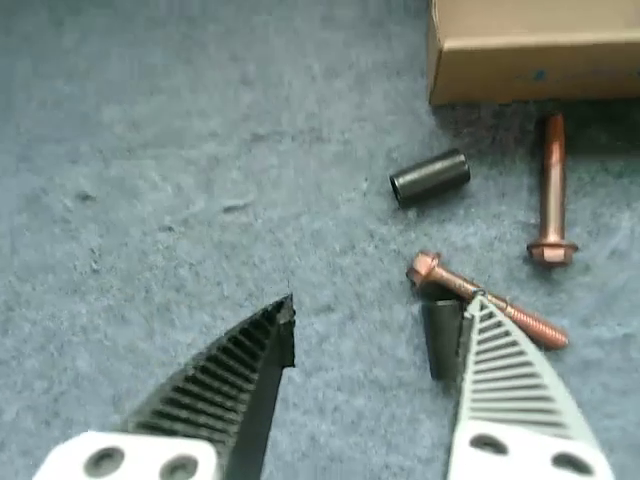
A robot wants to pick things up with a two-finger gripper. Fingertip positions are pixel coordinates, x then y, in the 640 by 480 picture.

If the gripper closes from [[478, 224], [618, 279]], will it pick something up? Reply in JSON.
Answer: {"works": true}

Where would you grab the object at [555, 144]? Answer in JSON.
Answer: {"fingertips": [[514, 189], [587, 191]]}

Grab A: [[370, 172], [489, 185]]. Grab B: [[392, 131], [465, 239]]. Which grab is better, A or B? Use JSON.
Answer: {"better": "A", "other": "blocked"}

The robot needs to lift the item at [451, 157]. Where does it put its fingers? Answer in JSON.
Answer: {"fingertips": [[361, 198], [496, 168]]}

